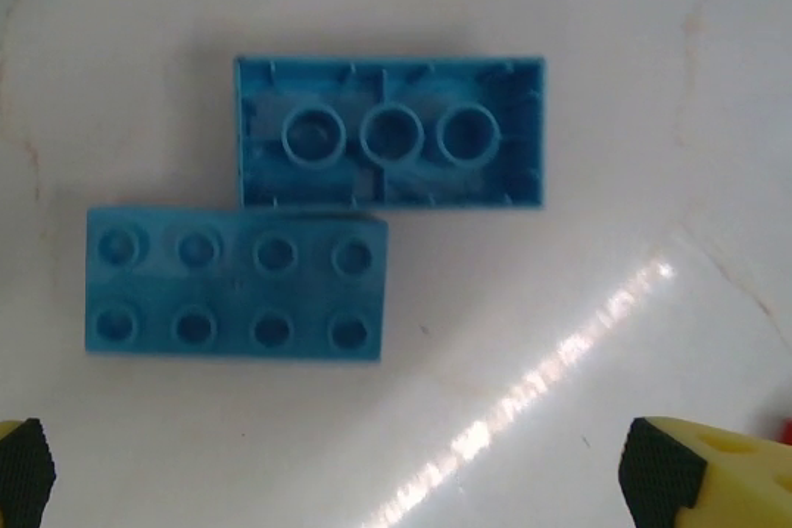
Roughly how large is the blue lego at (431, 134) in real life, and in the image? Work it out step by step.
Actual size ≈ 6.2 cm
Endpoints: (238, 133), (541, 136)
Size in the image = √((541 − 238)² + (136 − 133)²) = 303 px
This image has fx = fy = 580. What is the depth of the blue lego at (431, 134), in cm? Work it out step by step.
Depth = focal length × actual size / size in the image = 580 × 6.2 / 303 = 11.9 cm
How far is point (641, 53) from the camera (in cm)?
14.2
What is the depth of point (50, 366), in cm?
14.0
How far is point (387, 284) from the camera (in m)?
0.14
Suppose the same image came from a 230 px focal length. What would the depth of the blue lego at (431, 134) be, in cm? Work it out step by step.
Depth = focal length × actual size / size in the image = 230 × 6.2 / 303 = 4.7 cm
